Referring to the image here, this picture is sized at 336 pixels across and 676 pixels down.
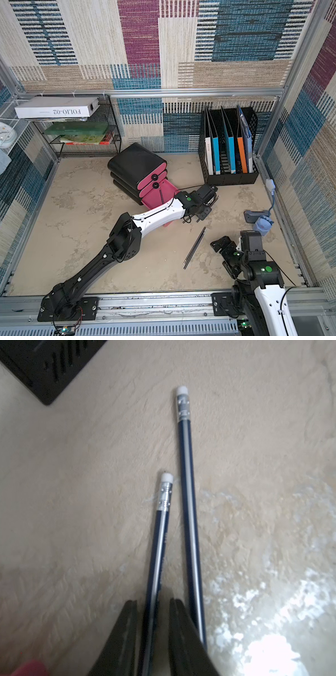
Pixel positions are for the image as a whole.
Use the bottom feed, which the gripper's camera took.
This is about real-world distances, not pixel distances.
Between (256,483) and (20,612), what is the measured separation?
13.5cm

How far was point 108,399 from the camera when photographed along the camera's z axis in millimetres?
105

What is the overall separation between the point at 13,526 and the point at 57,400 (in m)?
0.07

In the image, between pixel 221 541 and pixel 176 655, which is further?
pixel 221 541

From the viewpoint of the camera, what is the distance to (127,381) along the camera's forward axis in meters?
0.11

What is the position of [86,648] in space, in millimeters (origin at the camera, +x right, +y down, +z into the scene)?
(-39, 63, 89)

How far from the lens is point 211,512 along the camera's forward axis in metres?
0.10

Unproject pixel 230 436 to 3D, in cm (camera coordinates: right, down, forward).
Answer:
(3.3, -3.6, 10.3)

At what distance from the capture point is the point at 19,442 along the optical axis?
0.335 feet

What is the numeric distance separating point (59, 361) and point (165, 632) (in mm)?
146

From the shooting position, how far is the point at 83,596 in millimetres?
92

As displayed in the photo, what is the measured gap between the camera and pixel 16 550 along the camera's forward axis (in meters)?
0.10

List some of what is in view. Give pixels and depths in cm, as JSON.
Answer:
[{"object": "navy pencil", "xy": [158, 549], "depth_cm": 8.9}]

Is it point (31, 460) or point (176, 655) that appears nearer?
point (176, 655)

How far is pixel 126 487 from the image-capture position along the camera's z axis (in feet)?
0.32

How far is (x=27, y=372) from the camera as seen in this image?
9.5cm

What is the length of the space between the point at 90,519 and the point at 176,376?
90mm
